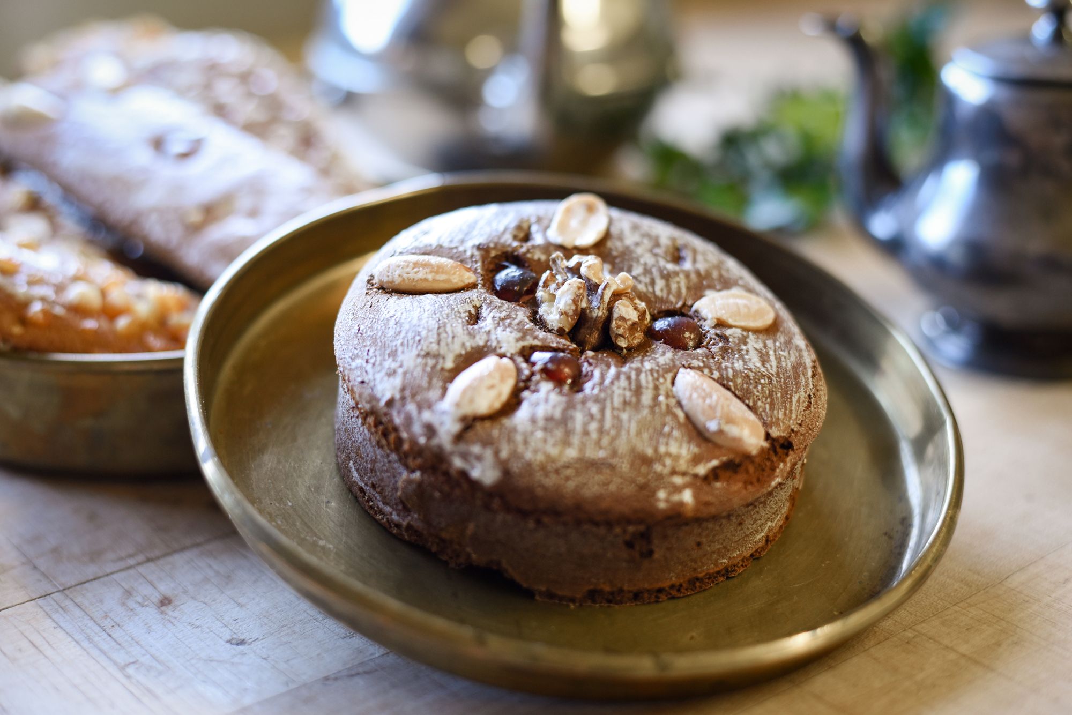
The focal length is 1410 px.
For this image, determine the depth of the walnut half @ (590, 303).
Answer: 37.1 cm
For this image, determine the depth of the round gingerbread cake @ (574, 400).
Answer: 34.6 cm
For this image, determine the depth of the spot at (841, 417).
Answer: 42.7 cm
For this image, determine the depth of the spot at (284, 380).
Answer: 40.8 cm
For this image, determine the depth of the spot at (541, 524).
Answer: 34.0 cm
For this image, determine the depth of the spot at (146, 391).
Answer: 40.0 cm
